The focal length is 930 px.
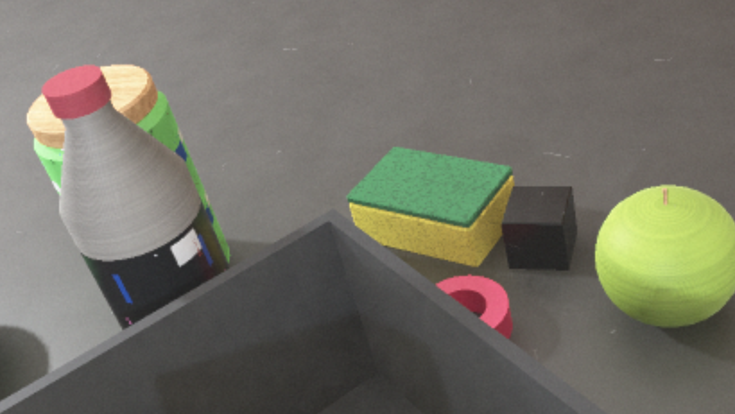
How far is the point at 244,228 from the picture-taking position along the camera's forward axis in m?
0.718

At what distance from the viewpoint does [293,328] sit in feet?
1.663

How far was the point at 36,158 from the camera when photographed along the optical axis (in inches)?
35.03

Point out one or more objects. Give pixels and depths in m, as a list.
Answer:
- cube (540, 228): 0.578 m
- bottle (128, 203): 0.477 m
- sponge (432, 205): 0.617 m

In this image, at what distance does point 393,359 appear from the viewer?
0.518 meters

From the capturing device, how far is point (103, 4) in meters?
1.185

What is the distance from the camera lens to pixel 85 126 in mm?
469

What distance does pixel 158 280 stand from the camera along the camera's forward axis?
1.643 ft

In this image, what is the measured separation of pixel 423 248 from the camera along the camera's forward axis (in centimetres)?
63.4

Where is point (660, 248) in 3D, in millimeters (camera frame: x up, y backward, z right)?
(-22, -489, 158)
